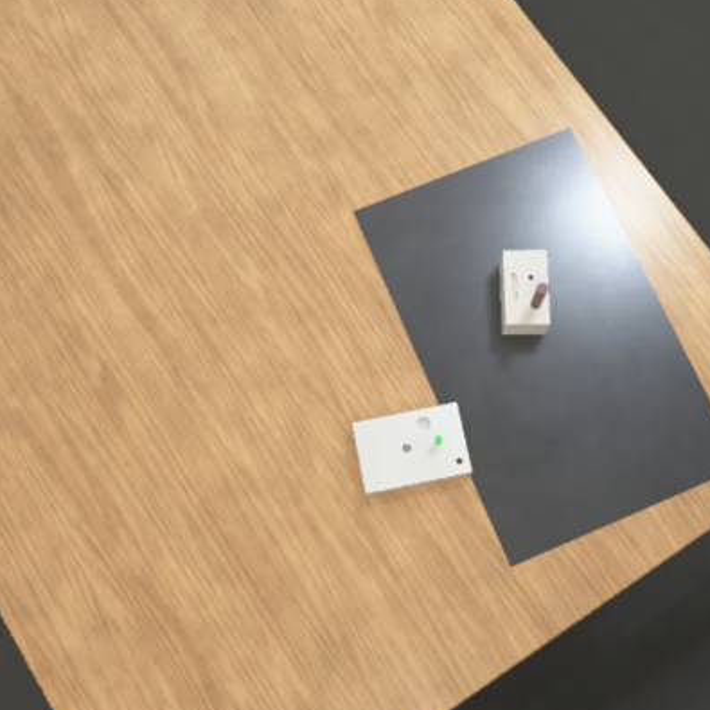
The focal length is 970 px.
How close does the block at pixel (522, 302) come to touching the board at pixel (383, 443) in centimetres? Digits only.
11.2
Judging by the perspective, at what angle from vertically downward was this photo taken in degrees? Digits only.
16
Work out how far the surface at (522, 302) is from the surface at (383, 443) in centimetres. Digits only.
24.5
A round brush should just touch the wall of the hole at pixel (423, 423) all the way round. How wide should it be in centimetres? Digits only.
1.8
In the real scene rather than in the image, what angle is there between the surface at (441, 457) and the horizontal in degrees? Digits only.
0
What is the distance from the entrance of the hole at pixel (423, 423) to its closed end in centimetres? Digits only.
0.9
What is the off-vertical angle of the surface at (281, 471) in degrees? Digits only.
90
